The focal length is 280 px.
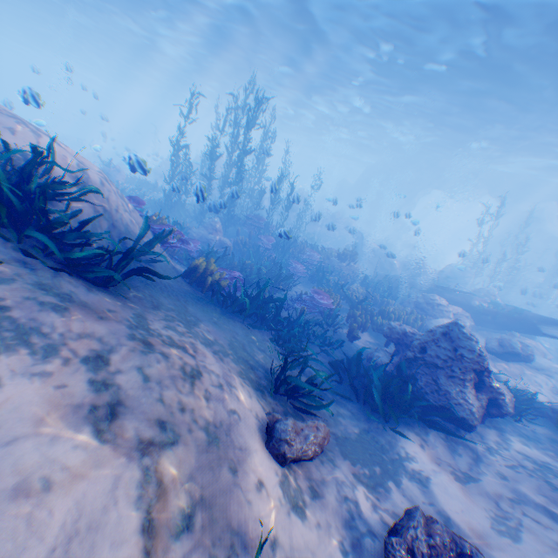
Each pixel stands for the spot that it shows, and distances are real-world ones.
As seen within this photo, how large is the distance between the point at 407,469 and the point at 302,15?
20.3 m

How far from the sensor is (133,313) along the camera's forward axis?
4.19 m

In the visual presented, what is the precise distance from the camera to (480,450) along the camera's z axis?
552cm

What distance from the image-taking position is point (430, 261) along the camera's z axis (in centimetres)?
4706

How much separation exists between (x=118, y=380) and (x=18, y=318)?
1.15 meters

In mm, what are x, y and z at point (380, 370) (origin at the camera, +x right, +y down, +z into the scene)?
(2355, 2133, 6469)

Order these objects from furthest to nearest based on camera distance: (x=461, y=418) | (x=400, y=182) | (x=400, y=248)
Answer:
(x=400, y=248)
(x=400, y=182)
(x=461, y=418)

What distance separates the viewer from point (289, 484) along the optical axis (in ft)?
10.8

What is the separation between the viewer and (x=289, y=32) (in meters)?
17.0

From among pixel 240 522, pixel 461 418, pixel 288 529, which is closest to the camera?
pixel 240 522

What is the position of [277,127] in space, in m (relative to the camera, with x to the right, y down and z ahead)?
(-0.21, -24.20, 44.62)

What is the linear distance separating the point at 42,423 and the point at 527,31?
19.0 metres

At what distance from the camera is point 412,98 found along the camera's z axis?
806 inches

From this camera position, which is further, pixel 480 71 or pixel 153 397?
pixel 480 71

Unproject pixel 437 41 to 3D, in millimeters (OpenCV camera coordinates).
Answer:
(7781, -11682, 13719)

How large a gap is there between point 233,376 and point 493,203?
62295mm

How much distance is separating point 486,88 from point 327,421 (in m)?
20.9

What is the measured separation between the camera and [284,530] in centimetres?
283

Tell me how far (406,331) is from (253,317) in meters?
4.50

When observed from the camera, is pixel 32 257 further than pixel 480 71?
No

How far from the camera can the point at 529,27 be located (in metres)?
11.2

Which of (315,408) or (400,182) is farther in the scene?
(400,182)

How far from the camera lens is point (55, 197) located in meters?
4.27
